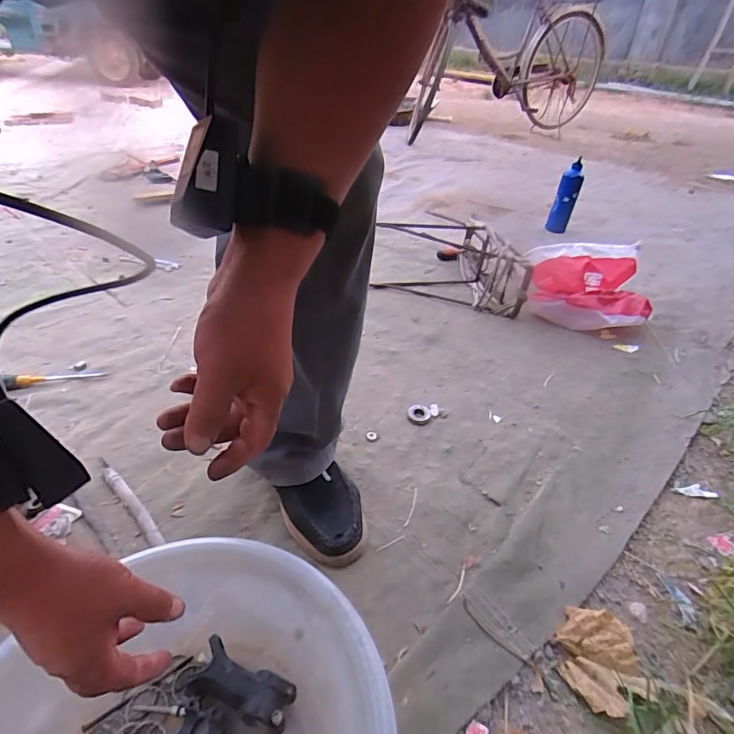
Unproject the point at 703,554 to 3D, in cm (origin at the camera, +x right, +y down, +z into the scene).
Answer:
(44.1, 24.5, 60.8)

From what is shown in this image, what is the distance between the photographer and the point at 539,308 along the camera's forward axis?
1104 mm

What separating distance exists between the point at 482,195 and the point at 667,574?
1.71 metres

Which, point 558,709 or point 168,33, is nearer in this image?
point 168,33

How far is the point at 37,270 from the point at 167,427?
1127 mm

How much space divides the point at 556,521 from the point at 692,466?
0.949 feet

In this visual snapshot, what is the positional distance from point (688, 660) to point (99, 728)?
60.3 cm

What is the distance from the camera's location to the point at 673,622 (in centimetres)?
54.4

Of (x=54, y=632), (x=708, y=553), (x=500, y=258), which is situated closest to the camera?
(x=54, y=632)

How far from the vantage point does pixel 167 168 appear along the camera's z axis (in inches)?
74.34

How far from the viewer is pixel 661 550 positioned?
621 mm

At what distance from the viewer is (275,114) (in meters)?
0.31

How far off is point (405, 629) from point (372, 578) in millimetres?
67

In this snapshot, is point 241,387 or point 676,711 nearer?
point 241,387

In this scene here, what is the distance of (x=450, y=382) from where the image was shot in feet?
2.96

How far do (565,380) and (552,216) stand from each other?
3.029 ft

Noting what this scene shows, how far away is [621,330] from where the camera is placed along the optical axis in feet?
3.48

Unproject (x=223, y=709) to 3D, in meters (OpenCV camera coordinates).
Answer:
(-0.133, 0.319, 0.432)

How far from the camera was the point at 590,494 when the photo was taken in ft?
2.28

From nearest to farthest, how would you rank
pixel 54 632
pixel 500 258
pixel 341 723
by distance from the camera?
pixel 54 632 → pixel 341 723 → pixel 500 258

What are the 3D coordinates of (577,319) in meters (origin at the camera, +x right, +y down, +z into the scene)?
(0.477, -0.107, 1.049)

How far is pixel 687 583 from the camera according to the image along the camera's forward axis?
1.889 ft

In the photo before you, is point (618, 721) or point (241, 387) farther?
point (618, 721)
